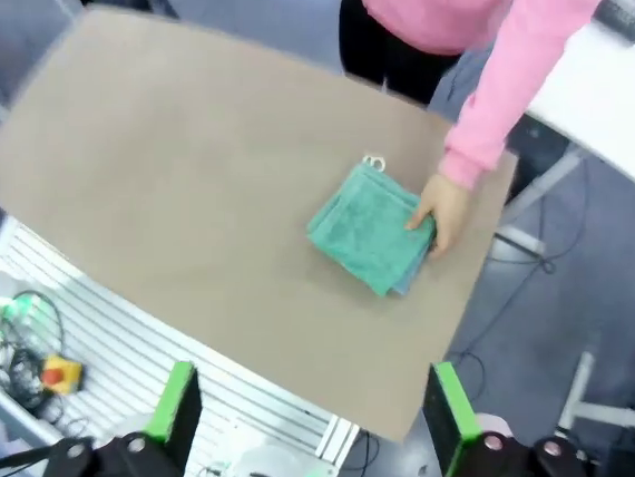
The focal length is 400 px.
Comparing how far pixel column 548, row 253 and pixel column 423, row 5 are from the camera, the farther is pixel column 548, row 253.
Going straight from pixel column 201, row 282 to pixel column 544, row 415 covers 1.526 m.
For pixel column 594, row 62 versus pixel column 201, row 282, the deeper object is pixel column 594, row 62.
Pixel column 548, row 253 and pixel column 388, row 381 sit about 1.328 m from each other.
